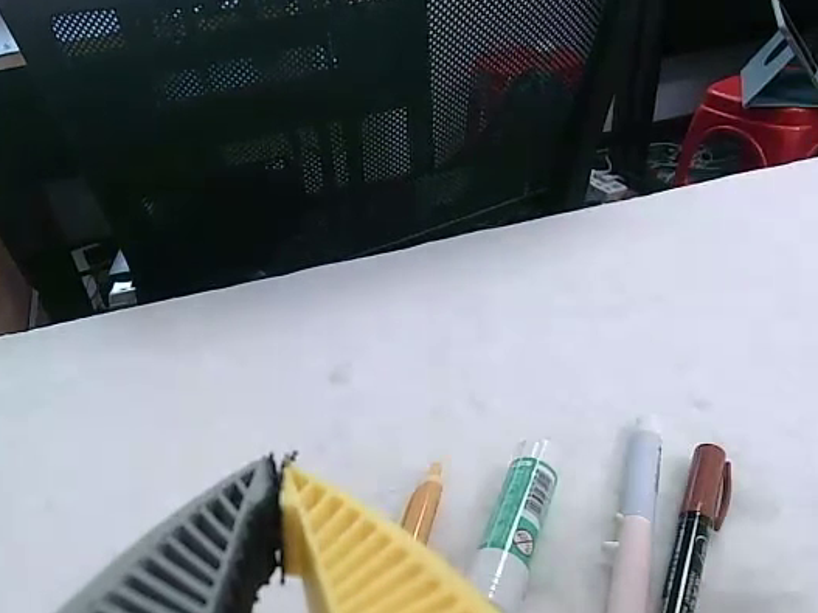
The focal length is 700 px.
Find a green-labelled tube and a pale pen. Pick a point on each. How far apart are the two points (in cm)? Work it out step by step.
Green-labelled tube: at (516, 517), depth: about 25.6 cm
Pale pen: at (630, 523), depth: about 25.8 cm
Offset across the image: about 4.3 cm
Depth offset = 25.8 - 25.6 = 0.2 cm
Total distance = sqrt(offset across the image^2 + depth offset^2) = sqrt(4.3^2 + 0.2^2) = 4.3 cm
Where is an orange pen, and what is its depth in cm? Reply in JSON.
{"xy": [421, 502], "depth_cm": 27.9}
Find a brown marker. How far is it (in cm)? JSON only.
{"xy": [686, 561], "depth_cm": 24.0}
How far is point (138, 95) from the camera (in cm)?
48.6
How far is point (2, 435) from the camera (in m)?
0.364
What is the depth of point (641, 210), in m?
0.459
